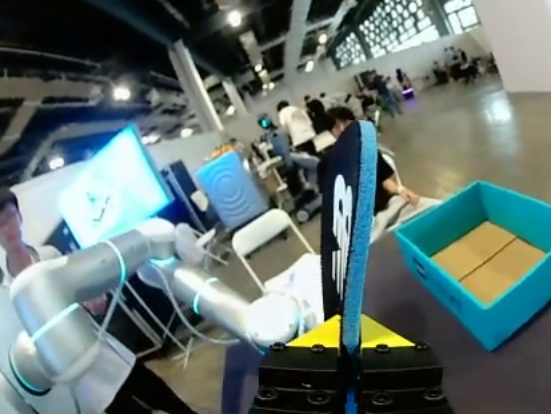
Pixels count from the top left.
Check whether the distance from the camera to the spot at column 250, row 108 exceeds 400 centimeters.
yes
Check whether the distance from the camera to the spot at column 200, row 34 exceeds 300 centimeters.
yes
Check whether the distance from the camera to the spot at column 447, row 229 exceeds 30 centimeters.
yes
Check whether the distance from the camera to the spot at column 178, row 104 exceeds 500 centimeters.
yes
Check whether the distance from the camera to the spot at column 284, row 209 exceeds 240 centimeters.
yes
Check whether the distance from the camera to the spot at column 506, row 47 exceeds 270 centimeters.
yes
